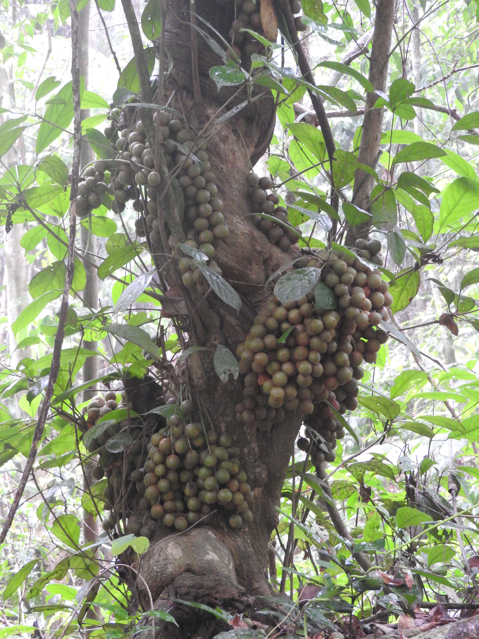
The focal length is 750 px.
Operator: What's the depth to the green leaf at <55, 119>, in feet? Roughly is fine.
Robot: 5 feet
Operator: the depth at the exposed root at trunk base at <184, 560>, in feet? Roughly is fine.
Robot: 4 feet
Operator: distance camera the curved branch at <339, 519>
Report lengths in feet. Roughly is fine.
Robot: 5 feet
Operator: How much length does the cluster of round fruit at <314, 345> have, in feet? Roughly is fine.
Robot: 1 foot
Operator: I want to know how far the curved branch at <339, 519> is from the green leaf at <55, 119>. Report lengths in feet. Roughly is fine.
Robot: 3 feet
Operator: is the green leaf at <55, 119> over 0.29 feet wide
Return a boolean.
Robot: false
